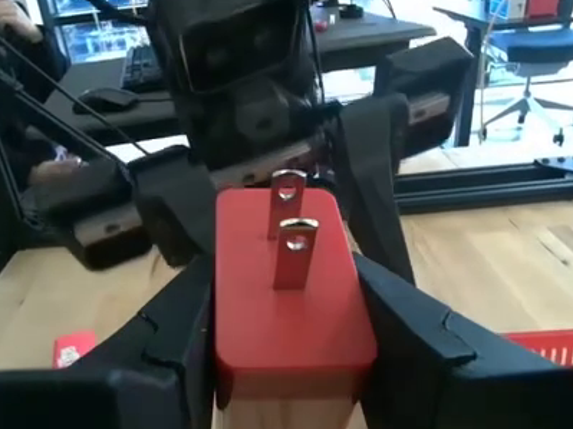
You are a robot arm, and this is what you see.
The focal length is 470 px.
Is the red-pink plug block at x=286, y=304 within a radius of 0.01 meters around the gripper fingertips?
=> No
